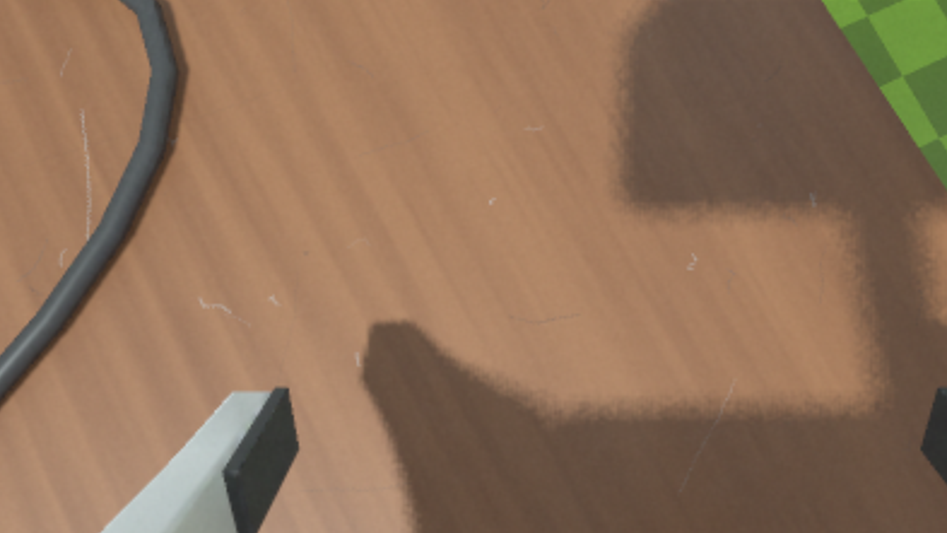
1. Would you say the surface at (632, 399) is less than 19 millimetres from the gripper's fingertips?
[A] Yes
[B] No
[B]
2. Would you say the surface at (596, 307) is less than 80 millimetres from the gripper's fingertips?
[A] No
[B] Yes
[B]
